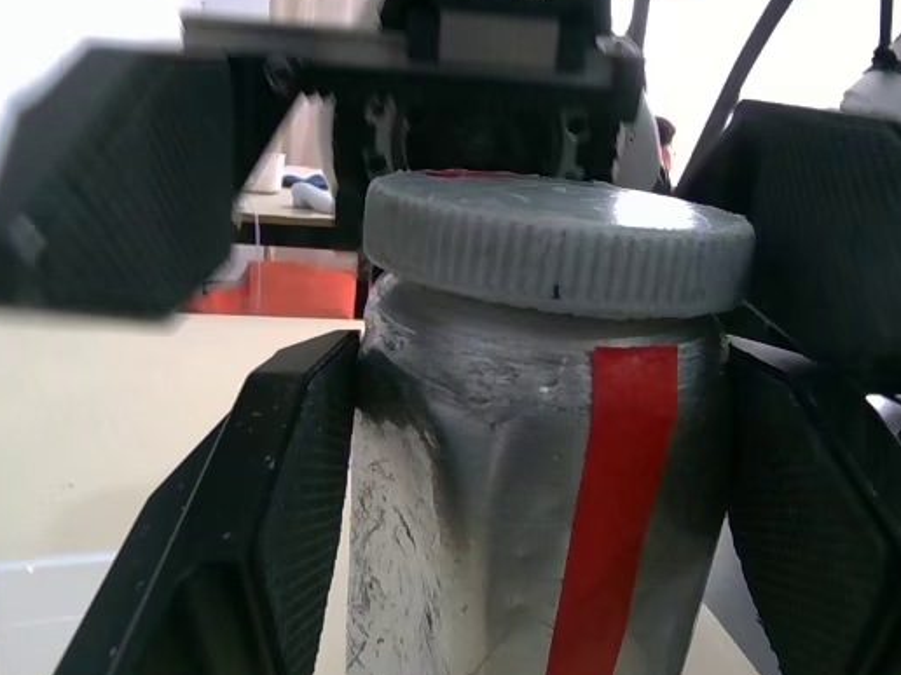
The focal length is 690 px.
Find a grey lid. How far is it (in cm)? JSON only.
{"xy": [529, 243], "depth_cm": 7.1}
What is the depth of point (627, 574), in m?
0.081
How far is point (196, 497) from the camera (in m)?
0.063
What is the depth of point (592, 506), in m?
0.076
